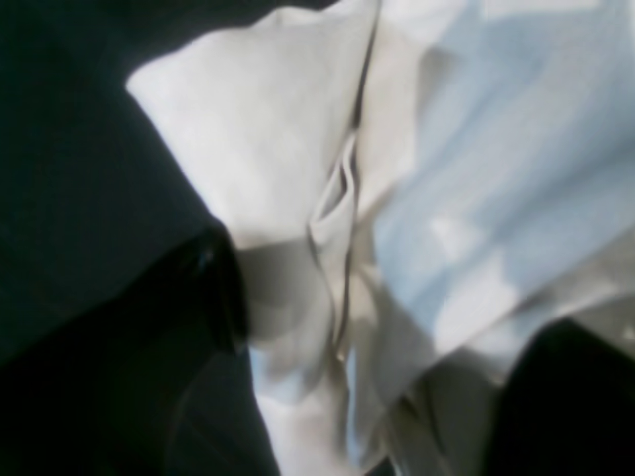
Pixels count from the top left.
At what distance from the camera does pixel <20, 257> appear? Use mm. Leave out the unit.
199
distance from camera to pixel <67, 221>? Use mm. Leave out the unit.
177
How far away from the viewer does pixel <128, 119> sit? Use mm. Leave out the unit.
141
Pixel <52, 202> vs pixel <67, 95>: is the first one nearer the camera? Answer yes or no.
No
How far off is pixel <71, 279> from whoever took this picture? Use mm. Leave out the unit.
198
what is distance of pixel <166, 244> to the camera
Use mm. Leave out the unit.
169
